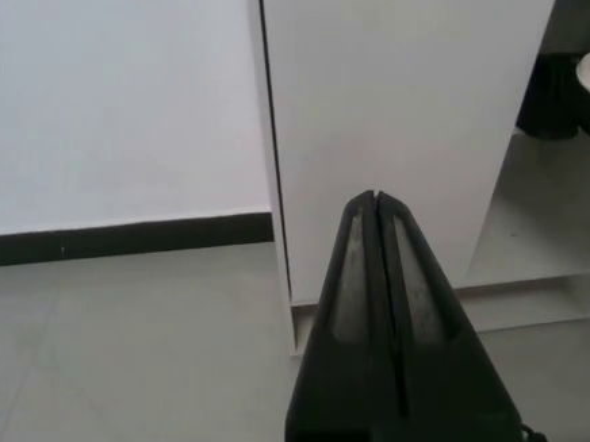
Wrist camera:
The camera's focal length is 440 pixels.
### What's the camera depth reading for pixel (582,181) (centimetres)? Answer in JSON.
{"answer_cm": 64.1}

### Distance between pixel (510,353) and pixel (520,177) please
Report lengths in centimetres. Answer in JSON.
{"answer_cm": 28.9}

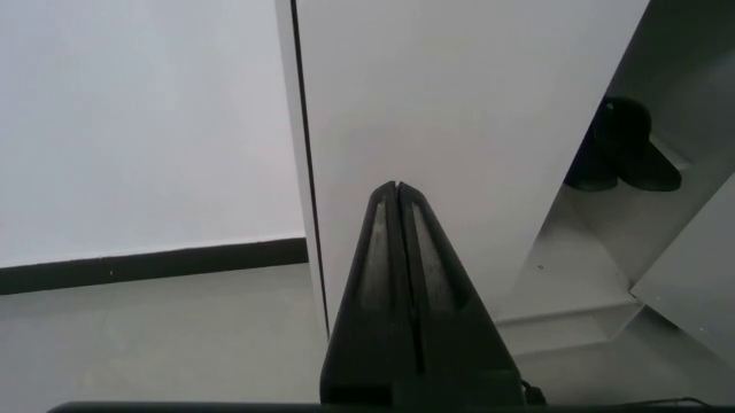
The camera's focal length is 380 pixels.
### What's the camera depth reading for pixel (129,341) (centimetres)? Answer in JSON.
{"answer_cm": 60.2}

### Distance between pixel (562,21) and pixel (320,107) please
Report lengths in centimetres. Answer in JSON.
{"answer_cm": 15.5}

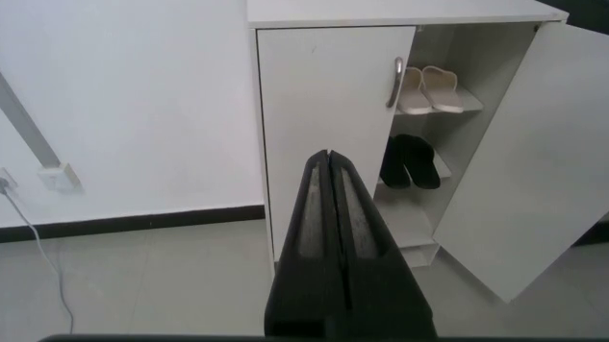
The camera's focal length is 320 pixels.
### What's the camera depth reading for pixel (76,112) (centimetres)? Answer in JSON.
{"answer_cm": 71.3}

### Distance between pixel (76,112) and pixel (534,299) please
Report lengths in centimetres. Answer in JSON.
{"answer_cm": 132.0}

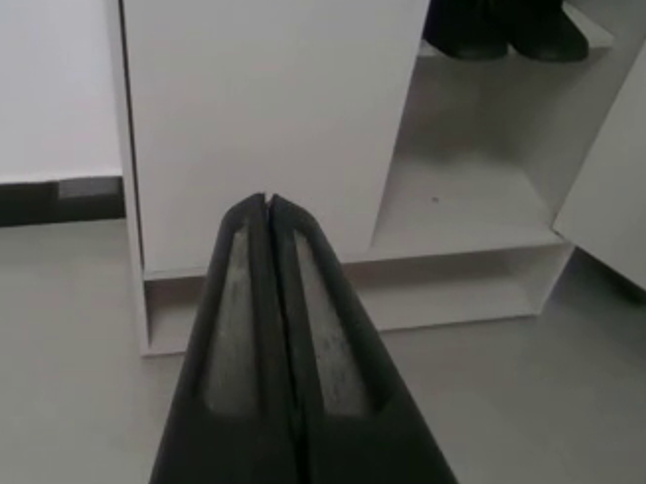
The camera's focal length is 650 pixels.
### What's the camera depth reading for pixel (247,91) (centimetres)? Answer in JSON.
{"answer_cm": 49.3}

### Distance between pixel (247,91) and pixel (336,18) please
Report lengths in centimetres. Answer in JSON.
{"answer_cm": 8.3}

